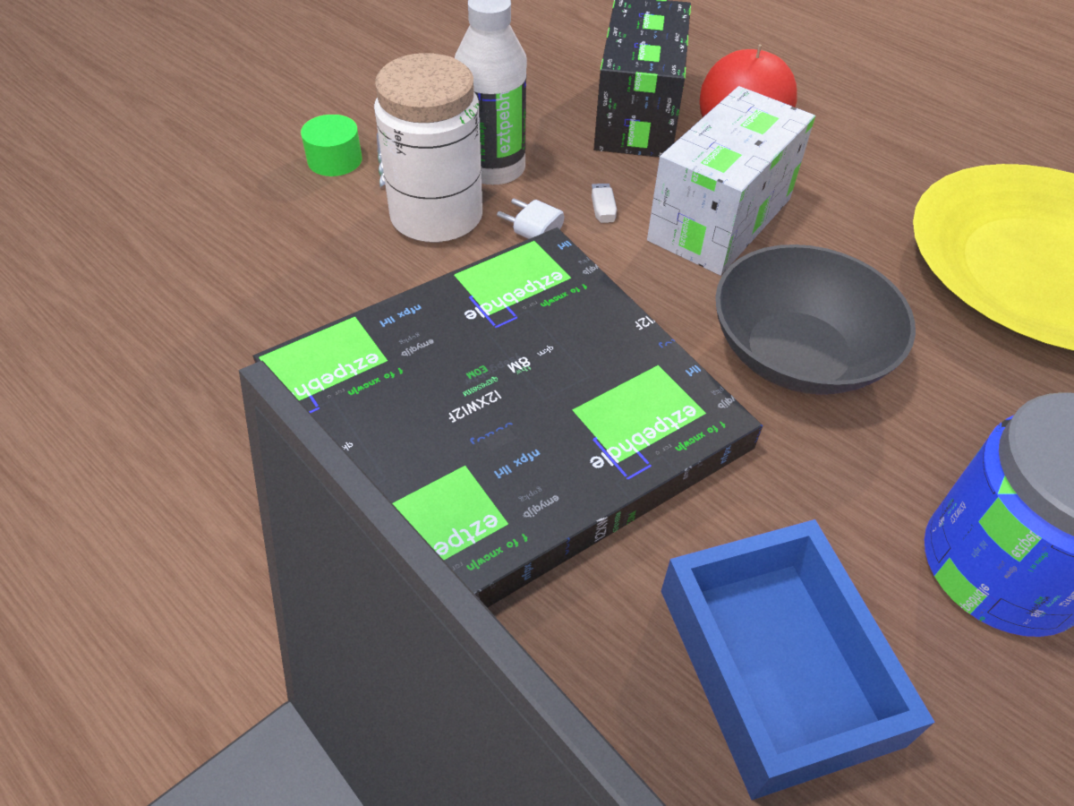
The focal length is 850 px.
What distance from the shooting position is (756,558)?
1.470 ft

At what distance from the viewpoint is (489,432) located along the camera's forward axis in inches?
19.61

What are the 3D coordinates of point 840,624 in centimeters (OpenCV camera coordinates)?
(15.4, 11.3, 43.4)

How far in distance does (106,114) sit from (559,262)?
0.440 meters

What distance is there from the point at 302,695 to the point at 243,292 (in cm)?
32.2

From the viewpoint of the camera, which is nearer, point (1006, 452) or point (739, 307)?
point (1006, 452)

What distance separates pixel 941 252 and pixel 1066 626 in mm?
292

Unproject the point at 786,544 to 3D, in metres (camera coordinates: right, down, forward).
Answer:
(0.130, 0.074, 0.446)

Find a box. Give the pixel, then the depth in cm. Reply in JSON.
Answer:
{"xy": [642, 77], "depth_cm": 66.0}

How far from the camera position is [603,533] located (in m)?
0.477

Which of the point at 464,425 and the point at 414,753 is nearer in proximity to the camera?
the point at 414,753

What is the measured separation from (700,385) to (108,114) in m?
0.568

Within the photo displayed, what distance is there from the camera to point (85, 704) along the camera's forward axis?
0.419m

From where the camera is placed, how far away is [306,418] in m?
0.248

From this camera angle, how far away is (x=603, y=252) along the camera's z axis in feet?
2.090

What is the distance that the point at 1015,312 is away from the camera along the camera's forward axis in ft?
1.961

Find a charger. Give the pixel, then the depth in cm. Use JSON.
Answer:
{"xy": [533, 218], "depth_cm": 63.1}

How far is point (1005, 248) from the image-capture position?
643mm

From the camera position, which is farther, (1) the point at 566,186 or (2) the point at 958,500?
(1) the point at 566,186
